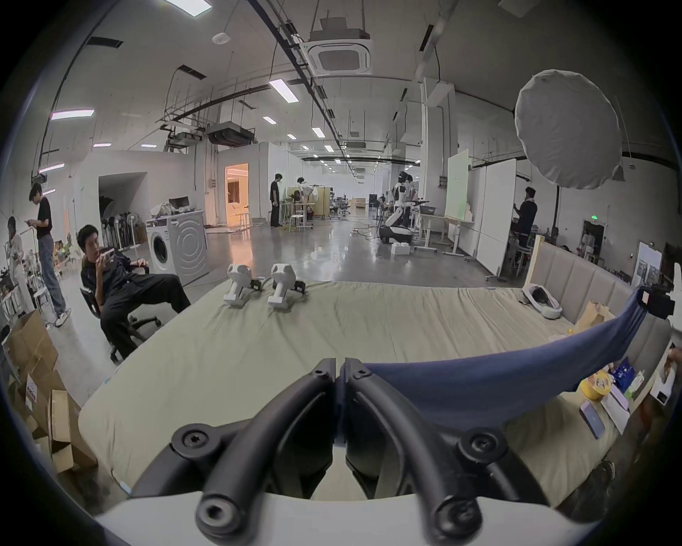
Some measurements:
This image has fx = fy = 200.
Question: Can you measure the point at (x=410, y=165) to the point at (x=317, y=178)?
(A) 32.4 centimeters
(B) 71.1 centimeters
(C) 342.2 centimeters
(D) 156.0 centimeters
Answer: (C) 342.2 centimeters

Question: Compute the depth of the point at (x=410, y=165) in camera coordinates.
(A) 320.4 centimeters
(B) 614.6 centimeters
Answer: (B) 614.6 centimeters

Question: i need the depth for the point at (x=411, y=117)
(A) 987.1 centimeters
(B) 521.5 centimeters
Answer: (B) 521.5 centimeters

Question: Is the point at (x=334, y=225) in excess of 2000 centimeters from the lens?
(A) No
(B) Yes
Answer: (A) No

